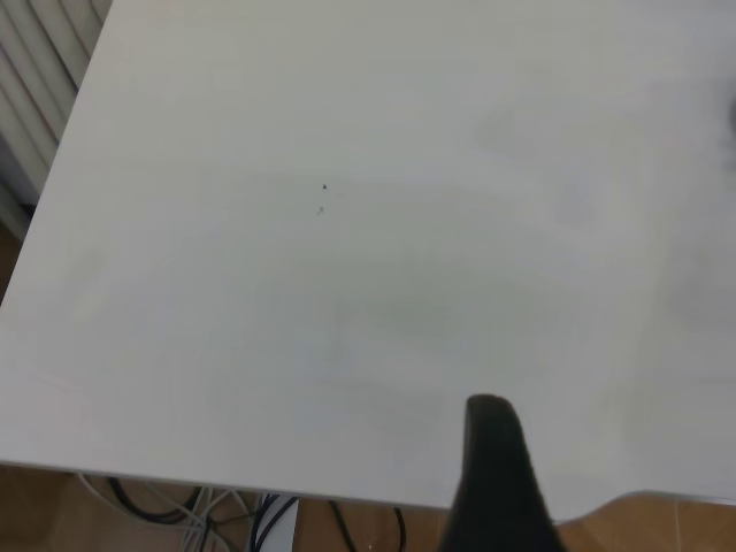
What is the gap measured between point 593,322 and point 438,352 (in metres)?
0.11

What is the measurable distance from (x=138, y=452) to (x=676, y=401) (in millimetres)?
354

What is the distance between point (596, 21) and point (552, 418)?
1.239 ft

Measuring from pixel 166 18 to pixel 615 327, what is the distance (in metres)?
0.47

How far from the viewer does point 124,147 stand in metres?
0.58

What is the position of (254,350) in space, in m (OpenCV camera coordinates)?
(-0.085, 0.046, 0.492)

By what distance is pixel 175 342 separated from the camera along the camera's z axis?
1.626 feet

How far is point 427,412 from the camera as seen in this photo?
0.47 metres

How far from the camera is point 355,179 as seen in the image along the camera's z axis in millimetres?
561

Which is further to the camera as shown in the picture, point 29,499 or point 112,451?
point 29,499

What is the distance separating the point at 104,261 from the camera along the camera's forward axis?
0.53 m

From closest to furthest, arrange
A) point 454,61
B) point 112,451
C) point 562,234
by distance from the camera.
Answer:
point 112,451 → point 562,234 → point 454,61

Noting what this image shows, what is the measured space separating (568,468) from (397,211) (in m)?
0.23

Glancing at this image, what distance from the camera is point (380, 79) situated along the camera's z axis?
2.002 feet

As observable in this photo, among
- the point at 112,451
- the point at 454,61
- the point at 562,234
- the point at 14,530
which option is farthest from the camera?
the point at 14,530

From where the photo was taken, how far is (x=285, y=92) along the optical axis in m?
0.60

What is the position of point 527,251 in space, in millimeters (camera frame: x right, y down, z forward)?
(113, -25, 528)

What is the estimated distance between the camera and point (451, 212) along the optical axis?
545 mm

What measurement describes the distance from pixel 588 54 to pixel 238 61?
306mm

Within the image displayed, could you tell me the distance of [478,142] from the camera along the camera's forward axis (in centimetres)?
57.8

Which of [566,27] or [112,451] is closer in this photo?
[112,451]

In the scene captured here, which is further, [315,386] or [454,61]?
[454,61]

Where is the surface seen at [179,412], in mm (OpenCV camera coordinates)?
(-130, 85, 471)
